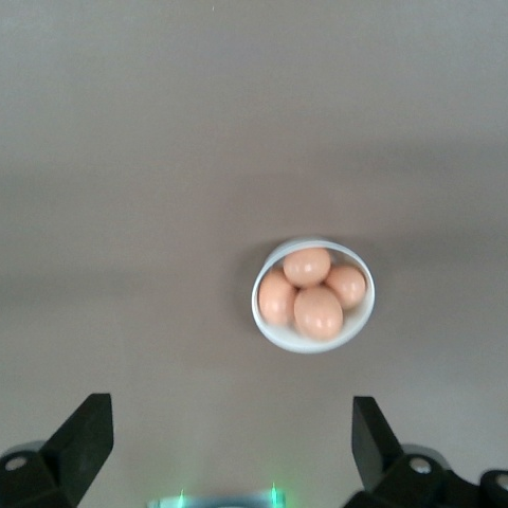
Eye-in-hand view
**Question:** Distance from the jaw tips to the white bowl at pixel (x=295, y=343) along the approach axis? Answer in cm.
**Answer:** 24.2 cm.

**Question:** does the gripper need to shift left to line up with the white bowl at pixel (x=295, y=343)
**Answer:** No.

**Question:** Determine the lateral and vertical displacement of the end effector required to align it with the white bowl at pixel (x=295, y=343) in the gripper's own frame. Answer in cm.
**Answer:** Right 4.6 cm, down 5.7 cm.

